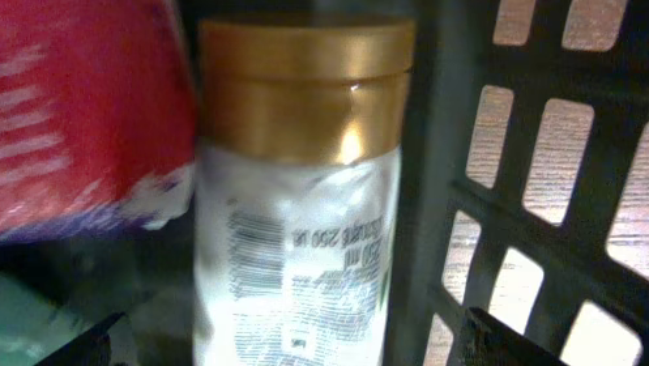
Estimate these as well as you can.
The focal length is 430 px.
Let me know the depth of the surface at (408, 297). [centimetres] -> about 15.6 centimetres
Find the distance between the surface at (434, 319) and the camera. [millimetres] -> about 162 millimetres
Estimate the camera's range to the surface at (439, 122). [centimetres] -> about 13.6 centimetres
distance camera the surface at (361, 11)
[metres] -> about 0.121 metres
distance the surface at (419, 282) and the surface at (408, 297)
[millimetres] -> about 7 millimetres
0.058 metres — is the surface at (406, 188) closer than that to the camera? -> no
